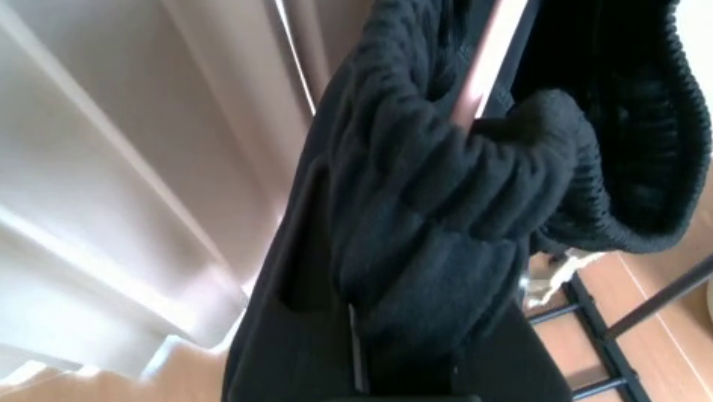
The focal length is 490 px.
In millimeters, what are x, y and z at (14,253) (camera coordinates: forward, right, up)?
(702, -507, -77)

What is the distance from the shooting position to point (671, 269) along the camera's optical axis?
3.925 feet

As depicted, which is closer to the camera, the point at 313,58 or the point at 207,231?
the point at 313,58

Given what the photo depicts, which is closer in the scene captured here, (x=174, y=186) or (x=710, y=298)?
(x=174, y=186)

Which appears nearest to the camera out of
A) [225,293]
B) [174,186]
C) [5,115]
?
[5,115]

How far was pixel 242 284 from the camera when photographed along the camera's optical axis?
1.00m

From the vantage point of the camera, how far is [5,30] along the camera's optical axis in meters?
0.44

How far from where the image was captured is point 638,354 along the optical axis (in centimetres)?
111.8

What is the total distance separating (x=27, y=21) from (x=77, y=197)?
270 millimetres

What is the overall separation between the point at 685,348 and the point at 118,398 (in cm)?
131.4

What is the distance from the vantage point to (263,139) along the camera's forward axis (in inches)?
26.17

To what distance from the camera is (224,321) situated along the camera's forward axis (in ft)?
3.73

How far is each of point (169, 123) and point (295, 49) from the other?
0.19 m

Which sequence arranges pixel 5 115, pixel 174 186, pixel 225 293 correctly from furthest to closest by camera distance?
pixel 225 293 → pixel 174 186 → pixel 5 115

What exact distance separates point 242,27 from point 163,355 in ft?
3.25

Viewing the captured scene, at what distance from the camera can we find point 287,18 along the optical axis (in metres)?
0.51

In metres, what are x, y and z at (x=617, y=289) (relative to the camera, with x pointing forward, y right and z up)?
(1.193, 0.613, -0.208)

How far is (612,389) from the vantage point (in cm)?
109.1

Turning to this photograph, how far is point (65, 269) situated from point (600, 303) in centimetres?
112.3

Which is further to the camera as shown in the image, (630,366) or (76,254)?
(630,366)

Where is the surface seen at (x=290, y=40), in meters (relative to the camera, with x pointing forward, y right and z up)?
(0.537, -0.073, 0.179)

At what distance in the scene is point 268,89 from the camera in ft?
1.94

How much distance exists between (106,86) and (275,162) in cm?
25.2
